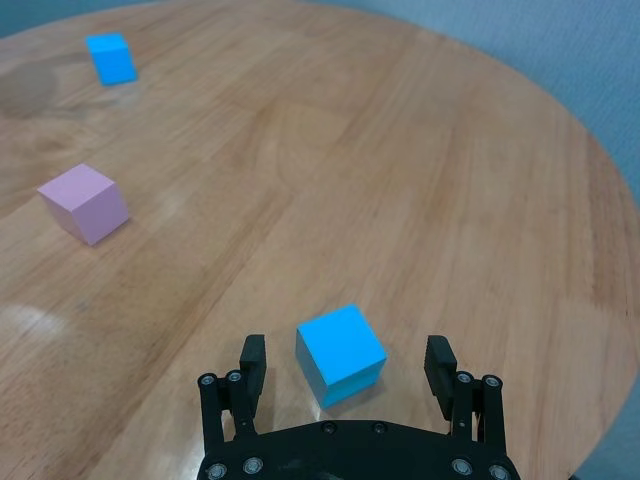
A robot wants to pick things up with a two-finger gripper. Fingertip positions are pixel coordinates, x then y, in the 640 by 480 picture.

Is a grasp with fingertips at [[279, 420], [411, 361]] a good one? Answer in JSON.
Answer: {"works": true}

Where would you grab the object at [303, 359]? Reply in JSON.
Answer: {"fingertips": [[285, 387], [382, 342]]}

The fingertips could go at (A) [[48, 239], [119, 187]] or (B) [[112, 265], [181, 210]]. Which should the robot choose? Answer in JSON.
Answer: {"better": "A", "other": "misses"}

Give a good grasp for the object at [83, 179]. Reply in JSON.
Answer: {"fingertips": [[12, 220], [165, 213]]}

